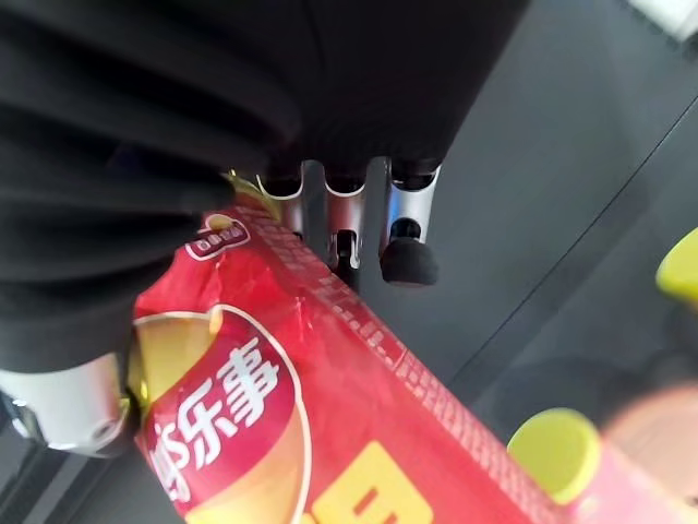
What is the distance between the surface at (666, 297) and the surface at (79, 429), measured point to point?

54.0cm

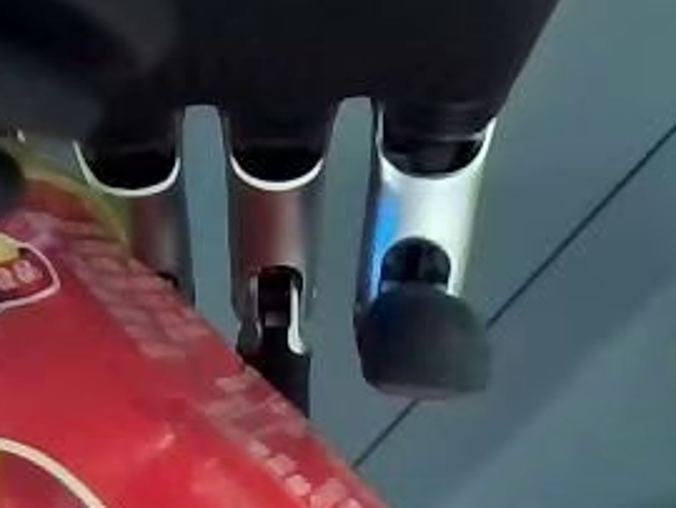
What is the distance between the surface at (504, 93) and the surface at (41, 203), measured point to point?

6.1cm

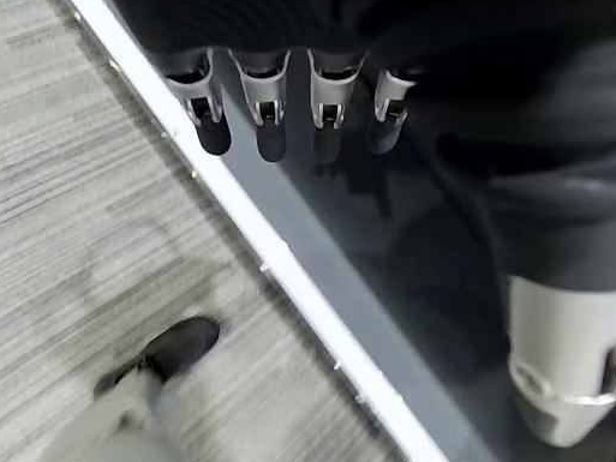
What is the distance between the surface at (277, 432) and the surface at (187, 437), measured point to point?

13.8cm

